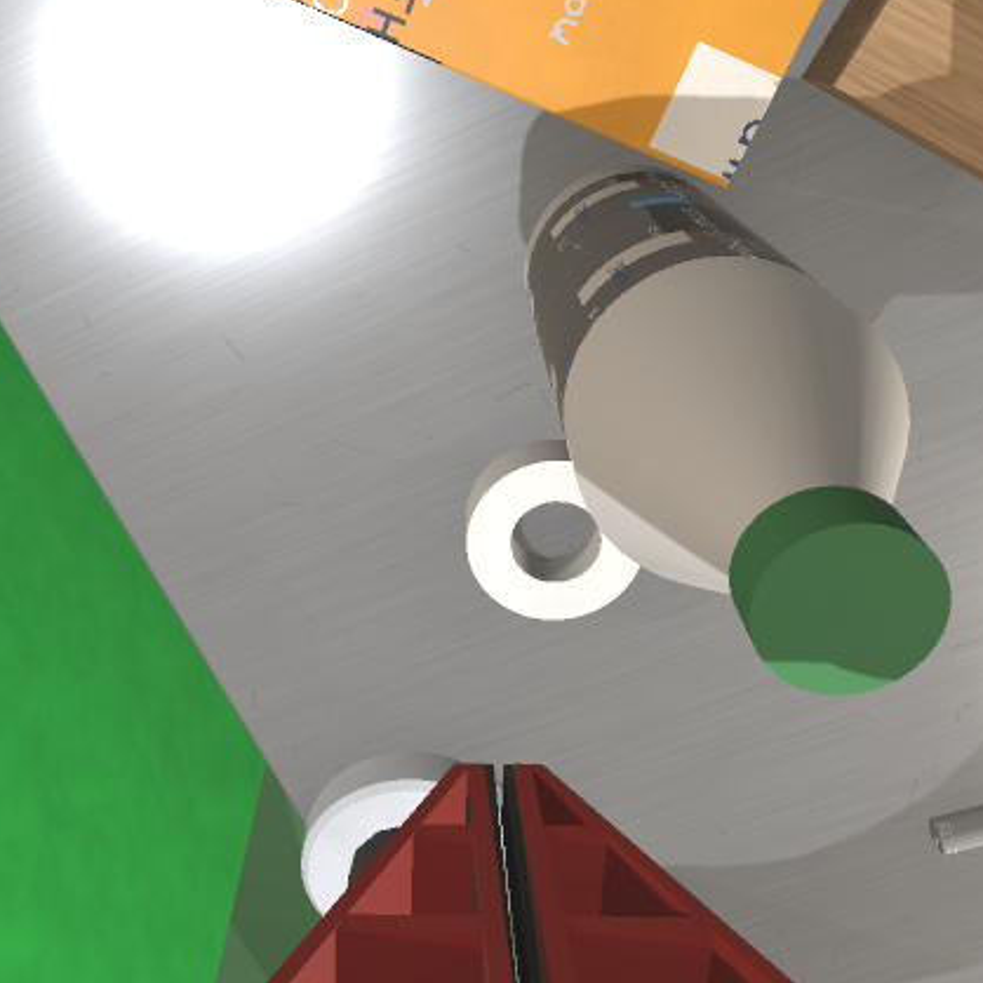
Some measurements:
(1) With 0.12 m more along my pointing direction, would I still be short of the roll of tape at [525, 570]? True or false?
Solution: true
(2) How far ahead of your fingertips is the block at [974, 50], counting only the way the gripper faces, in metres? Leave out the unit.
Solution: 0.238
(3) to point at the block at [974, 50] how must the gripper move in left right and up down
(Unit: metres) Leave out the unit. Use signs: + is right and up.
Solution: 0.151, 0.060
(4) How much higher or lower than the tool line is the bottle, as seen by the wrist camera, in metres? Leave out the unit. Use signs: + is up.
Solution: 0.005
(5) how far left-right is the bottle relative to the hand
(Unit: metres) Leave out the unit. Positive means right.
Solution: 0.048
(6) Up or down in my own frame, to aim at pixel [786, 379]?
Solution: up
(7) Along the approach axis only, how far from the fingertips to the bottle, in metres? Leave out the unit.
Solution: 0.088
